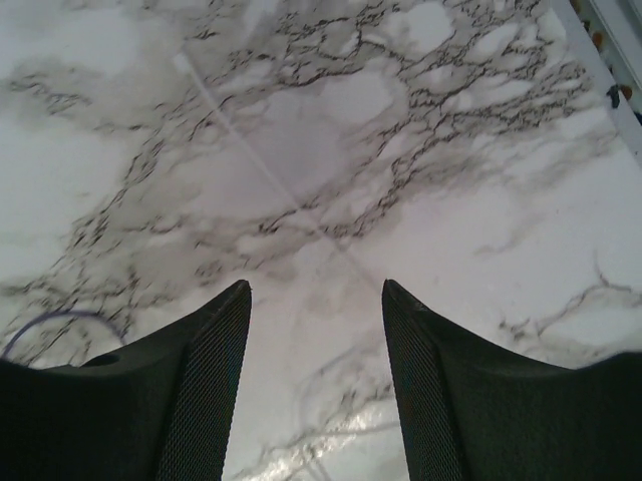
### How much distance separates the camera from the spot at pixel x=593, y=179?
185 mm

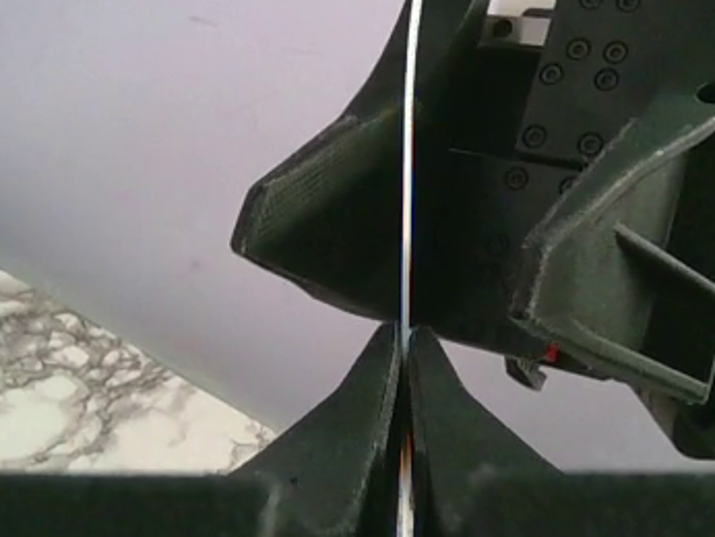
### How much distance separates the camera from the spot at pixel x=689, y=110?
170 mm

